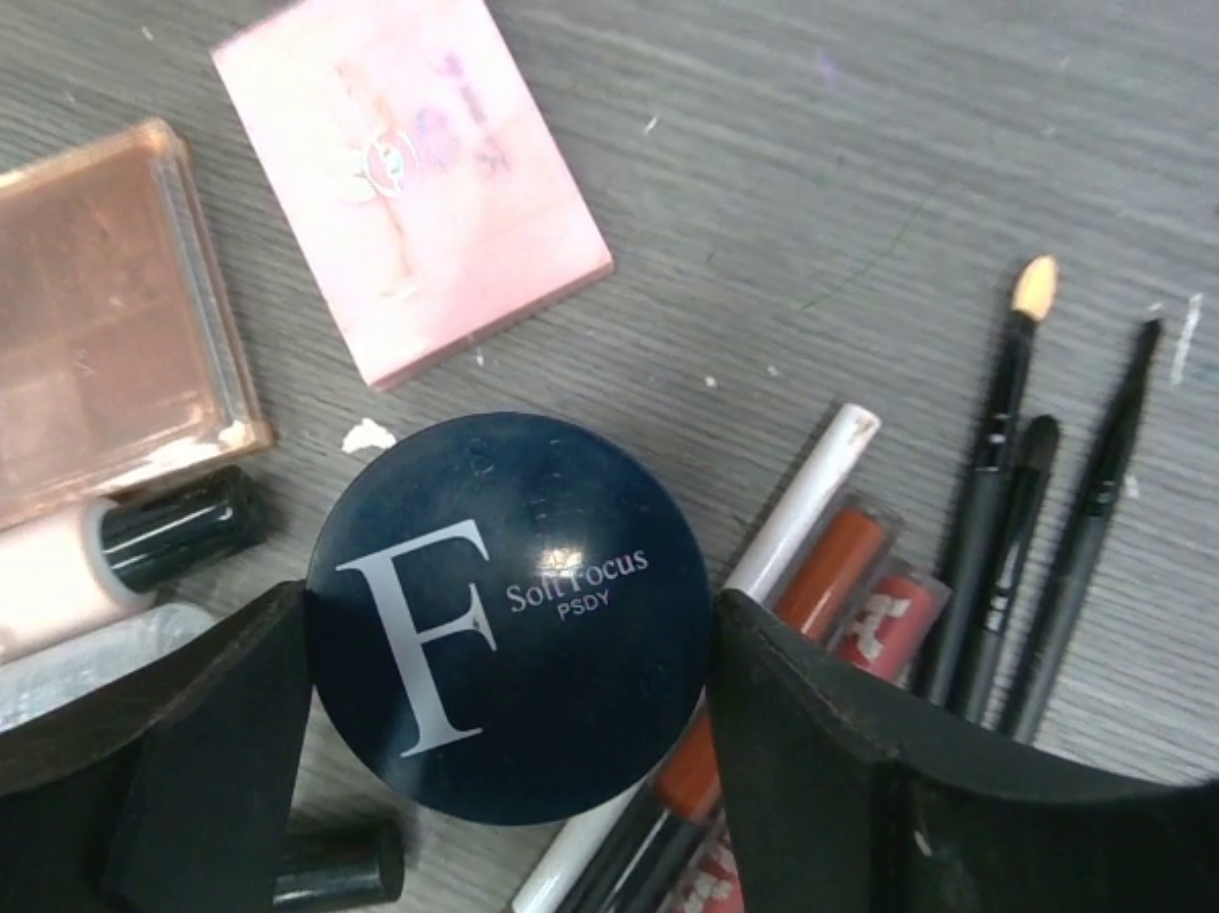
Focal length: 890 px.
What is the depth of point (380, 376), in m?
0.165
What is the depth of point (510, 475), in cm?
13.2
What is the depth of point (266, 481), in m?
0.178
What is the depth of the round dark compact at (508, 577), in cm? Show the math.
Actual span ≈ 6.2 cm
Opposite edges: (508, 414), (508, 824)
Span in pixels = 824 - 414 = 410 px
Distance from the camera = focal length · actual span / span in pixels = 890 · 6.2 / 410 = 13.5 cm
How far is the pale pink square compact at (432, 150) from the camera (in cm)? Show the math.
Actual span ≈ 5.1 cm
Opposite edges: (290, 222), (532, 100)
Span in pixels = √((532 - 290)² + (222 - 100)²) = 271 px
Distance from the camera = focal length · actual span / span in pixels = 890 · 5.1 / 271 = 16.7 cm
